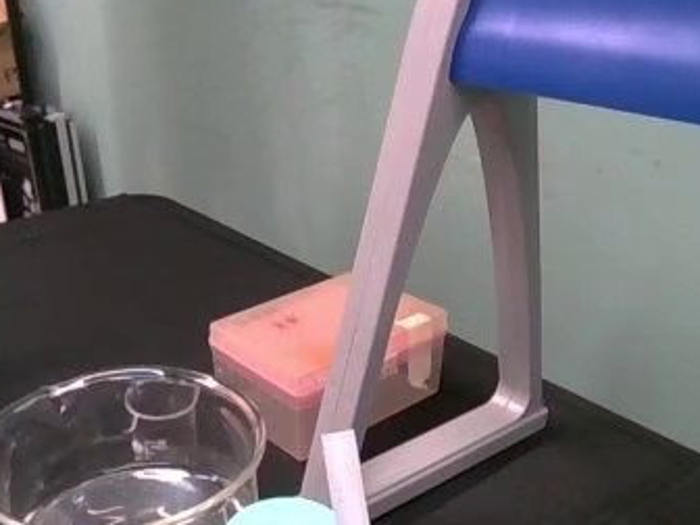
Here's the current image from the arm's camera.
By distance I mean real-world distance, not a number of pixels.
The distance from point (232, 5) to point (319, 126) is 24.2 centimeters.
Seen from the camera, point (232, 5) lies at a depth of 118.8 centimeters.
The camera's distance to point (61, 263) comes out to 69.6 centimeters.
